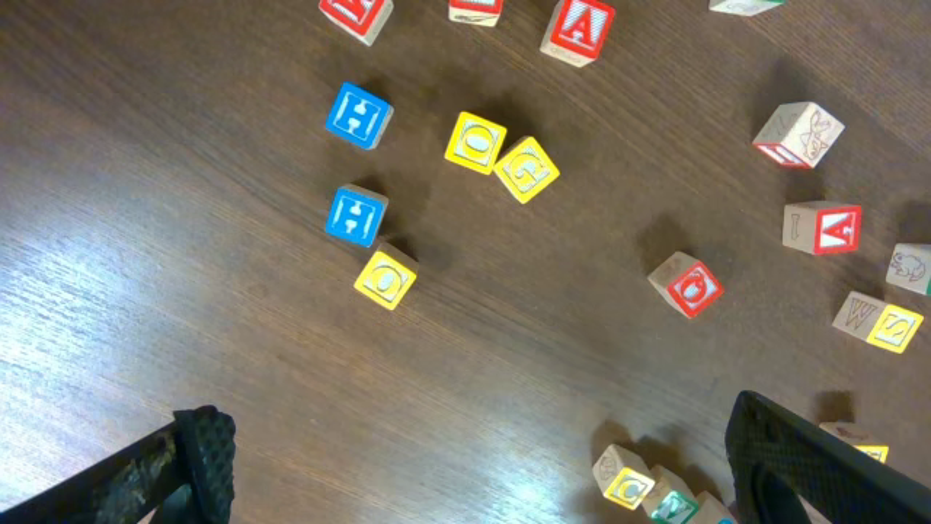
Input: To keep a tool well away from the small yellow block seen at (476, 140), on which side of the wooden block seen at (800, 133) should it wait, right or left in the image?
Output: Right.
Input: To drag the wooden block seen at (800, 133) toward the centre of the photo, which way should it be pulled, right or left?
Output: Left.
